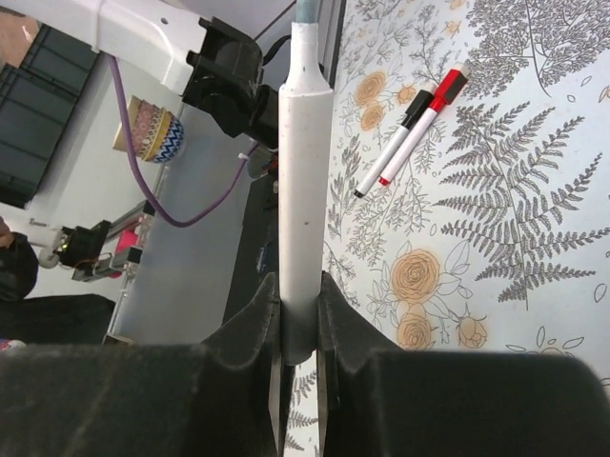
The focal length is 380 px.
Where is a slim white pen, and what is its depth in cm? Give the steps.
Position in the image: (424, 97)
Edges: (358, 196), (433, 84)
Span in the image = √((433 - 358)² + (196 - 84)²) = 135 px
Physical span ≈ 11.5 cm
Distance = focal length × physical span / span in the image = 380 × 11.5 / 135 = 32.4 cm
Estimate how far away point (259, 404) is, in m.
0.06
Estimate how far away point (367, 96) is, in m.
0.38
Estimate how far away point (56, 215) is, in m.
1.97
